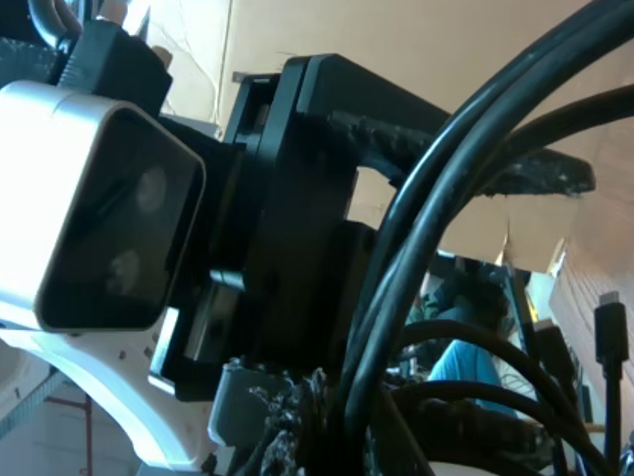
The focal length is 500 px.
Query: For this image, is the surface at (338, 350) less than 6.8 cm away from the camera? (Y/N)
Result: N
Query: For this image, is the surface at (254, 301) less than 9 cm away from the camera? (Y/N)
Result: N
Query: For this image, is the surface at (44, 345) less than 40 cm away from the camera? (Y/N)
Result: Y
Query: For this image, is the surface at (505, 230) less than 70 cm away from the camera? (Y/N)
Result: N
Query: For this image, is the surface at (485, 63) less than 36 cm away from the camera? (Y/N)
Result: N
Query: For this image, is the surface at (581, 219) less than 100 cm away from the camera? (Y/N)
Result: Y
